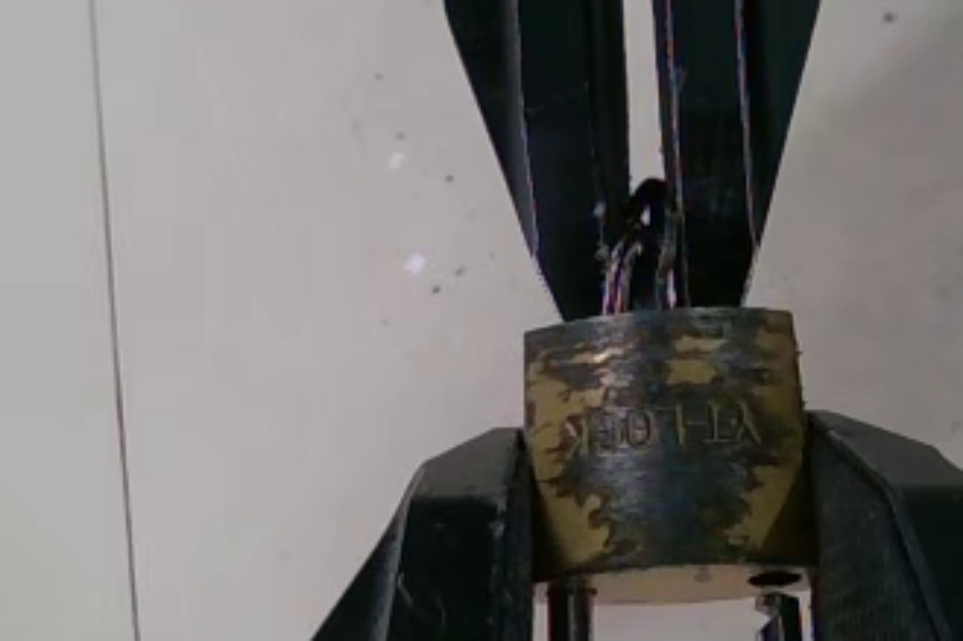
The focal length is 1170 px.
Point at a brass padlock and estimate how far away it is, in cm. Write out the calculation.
Location: (665, 422)
Edges: (658, 310), (678, 599)
Span in the image = √((678 − 658)² + (599 − 310)²) = 290 px
Physical span ≈ 2.3 cm
Distance from the camera = focal length × physical span / span in the image = 1170 × 2.3 / 290 = 9.3 cm
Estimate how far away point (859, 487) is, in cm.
8.1
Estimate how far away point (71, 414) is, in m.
0.320
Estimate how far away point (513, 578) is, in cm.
7.8
